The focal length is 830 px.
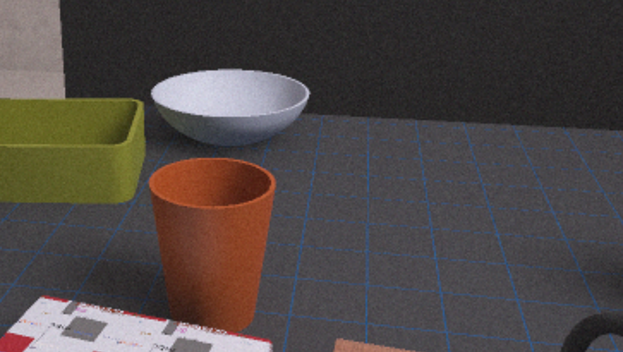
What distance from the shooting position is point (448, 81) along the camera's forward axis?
130.8 centimetres

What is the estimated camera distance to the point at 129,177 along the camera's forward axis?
2.371 feet

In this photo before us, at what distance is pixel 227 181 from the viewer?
0.573 meters

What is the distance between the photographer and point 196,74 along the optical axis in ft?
3.077

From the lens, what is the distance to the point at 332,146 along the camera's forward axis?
87.3 cm

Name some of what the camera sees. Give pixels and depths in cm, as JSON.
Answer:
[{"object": "bowl", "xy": [230, 102], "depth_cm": 94.5}]
